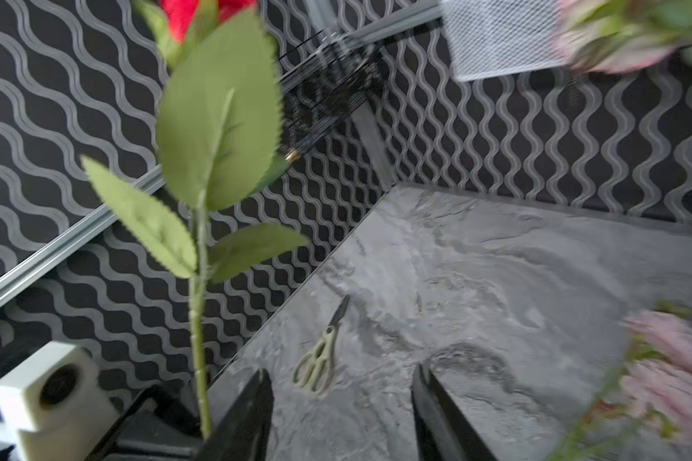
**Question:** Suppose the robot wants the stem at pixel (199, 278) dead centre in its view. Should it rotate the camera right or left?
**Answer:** left

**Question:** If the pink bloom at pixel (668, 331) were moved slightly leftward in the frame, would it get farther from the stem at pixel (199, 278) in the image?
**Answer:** no

